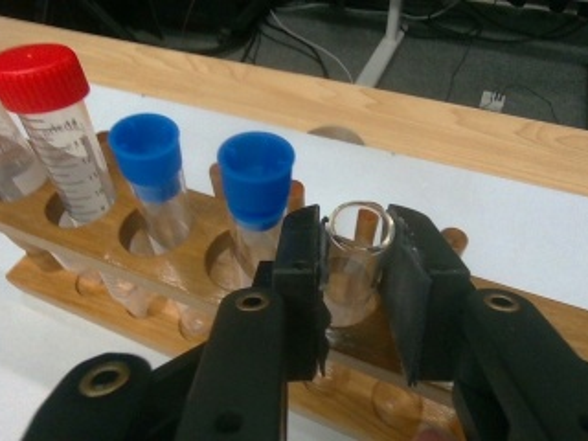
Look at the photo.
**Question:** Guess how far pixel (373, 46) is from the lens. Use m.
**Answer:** Somewhere near 1.574 metres.

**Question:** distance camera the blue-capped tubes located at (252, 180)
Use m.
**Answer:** The depth is 0.081 metres.

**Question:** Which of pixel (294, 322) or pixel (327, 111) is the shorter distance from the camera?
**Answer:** It's pixel (294, 322).

